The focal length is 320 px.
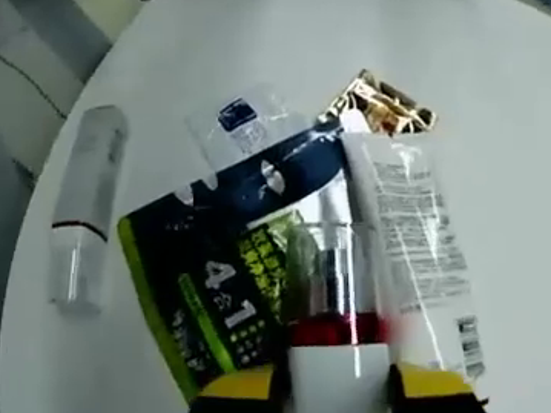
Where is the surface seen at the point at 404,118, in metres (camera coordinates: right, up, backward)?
(0.082, 0.059, -0.193)

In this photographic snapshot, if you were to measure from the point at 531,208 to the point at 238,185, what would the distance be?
0.189 metres

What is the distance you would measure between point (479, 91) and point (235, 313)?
0.796 ft

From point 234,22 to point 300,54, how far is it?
0.263 ft

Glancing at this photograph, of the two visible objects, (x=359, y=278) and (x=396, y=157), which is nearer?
(x=359, y=278)

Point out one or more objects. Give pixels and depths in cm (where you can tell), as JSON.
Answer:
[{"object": "red band", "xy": [338, 330]}, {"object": "small clear sachet", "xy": [241, 120]}, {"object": "frosted bottle", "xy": [88, 215], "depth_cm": 14.9}, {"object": "clear tube", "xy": [415, 247]}]

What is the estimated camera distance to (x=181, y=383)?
0.439 feet

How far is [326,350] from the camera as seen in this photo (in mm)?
102

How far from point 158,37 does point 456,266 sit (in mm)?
295

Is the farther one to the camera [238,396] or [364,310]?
[364,310]

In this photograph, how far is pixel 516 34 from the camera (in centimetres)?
26.2

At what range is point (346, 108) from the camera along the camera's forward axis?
20.0cm

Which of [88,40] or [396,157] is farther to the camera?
[88,40]

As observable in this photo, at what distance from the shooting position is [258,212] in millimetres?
166

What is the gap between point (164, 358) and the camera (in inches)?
5.50

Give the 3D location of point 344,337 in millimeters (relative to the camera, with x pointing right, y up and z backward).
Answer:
(23, -45, -104)

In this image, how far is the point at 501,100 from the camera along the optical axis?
208 mm

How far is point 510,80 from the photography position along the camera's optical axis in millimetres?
221
